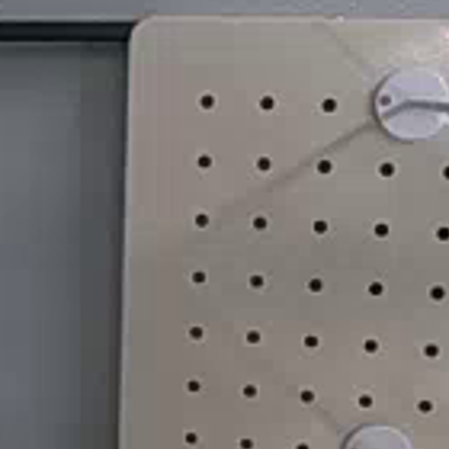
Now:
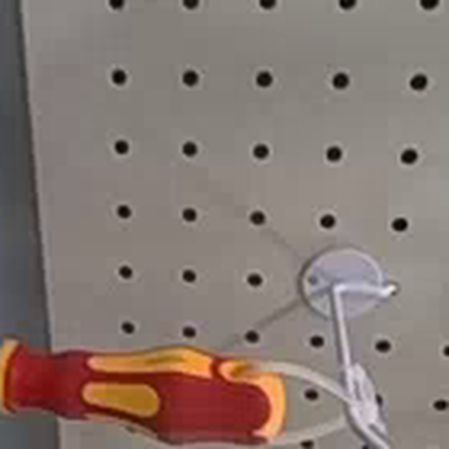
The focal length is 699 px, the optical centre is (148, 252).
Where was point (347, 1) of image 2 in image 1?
[382, 230]
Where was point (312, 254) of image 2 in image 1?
[352, 429]
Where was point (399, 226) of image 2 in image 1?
[424, 407]
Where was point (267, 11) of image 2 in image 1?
[320, 234]
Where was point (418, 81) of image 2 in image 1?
[437, 292]
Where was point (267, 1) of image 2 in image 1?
[320, 227]
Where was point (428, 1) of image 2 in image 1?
[442, 234]
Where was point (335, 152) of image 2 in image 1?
[371, 344]
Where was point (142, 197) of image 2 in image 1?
[211, 374]
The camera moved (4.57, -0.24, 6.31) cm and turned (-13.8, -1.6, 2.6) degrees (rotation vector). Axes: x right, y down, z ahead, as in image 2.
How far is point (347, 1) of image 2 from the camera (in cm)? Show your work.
Same point in image 1: (382, 230)
Lens distortion: small
Corrected for the turn = (382, 230) rotated by (13.8, 1.6, -2.6) degrees = (409, 44)
Disparity in x = 409 - 347 = 62 px
Pixels from centre = 409 - 148 = 261 px
Depth = (focal length · move right - pixels from centre · move ahead) / disparity = (699 · 4.57 - 261 · 6.31) / 62 = (3194.43 - 1646.91) / 62 = 1547.52 / 62 = 25.0 cm
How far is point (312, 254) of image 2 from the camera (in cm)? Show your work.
Same point in image 1: (352, 429)
Lens distortion: small
Corrected for the turn = (352, 429) rotated by (13.8, 1.6, -2.6) degrees = (371, 248)
Disparity in x = 371 - 312 = 59 px
Pixels from centre = 371 - 148 = 223 px
Depth = (focal length · move right - pixels from centre · move ahead) / disparity = (699 · 4.57 - 223 · 6.31) / 59 = (3194.43 - 1407.13) / 59 = 1787.3 / 59 = 30.3 cm
